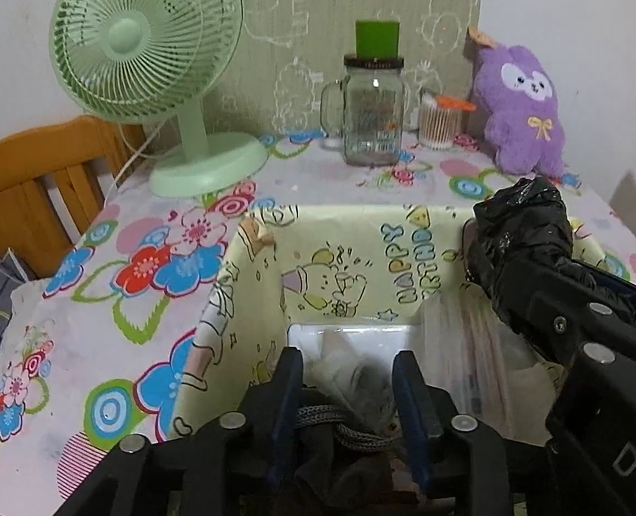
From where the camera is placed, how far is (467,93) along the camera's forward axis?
0.47 m

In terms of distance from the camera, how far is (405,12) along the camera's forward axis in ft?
1.28

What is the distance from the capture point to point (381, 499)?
0.319ft

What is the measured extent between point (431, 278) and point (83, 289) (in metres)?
0.31

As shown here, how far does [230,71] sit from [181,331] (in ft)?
1.34

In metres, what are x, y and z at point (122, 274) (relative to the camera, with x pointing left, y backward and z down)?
(0.190, -0.290, 0.014)

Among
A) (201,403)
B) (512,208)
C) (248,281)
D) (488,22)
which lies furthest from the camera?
(488,22)

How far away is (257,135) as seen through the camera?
0.53 meters

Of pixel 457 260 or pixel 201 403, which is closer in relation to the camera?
pixel 201 403

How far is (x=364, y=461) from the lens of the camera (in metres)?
0.10

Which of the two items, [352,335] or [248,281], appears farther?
[352,335]

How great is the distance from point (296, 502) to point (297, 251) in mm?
121

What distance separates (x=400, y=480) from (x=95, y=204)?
686 millimetres

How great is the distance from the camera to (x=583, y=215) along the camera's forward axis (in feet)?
1.06

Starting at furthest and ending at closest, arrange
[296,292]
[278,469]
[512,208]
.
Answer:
[296,292], [512,208], [278,469]

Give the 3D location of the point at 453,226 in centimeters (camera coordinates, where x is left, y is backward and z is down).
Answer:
(-6.9, -16.4, -1.6)

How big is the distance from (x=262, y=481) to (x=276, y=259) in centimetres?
13.0

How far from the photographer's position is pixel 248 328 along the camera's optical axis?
0.15 m

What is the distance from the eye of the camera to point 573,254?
0.503ft

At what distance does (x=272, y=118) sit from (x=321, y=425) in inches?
19.46

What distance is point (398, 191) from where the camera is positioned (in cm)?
36.8

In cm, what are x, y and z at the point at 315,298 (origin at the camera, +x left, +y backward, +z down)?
(0.1, -19.9, 2.4)

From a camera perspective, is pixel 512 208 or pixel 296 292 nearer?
pixel 512 208
